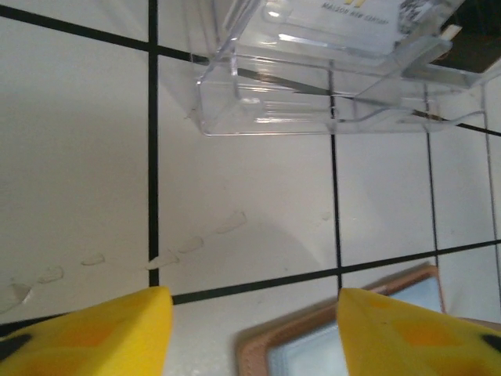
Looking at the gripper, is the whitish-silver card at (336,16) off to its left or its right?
Right.

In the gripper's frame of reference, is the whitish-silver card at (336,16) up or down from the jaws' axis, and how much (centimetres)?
The whitish-silver card at (336,16) is 8.0 cm up.

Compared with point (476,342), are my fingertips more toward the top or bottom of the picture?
The fingertips are closer to the top edge than point (476,342).

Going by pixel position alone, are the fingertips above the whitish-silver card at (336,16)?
No.

